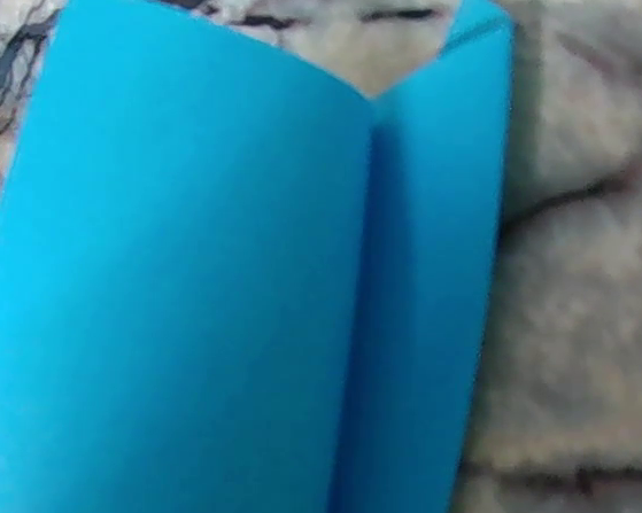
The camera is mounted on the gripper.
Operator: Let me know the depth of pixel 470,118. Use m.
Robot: 0.076 m
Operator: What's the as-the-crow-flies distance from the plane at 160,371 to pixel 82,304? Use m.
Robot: 0.010 m
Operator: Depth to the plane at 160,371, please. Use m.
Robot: 0.073 m
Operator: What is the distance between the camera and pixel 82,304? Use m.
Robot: 0.071 m
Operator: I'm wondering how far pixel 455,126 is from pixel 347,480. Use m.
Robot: 0.043 m
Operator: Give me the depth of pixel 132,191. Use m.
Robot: 0.071 m
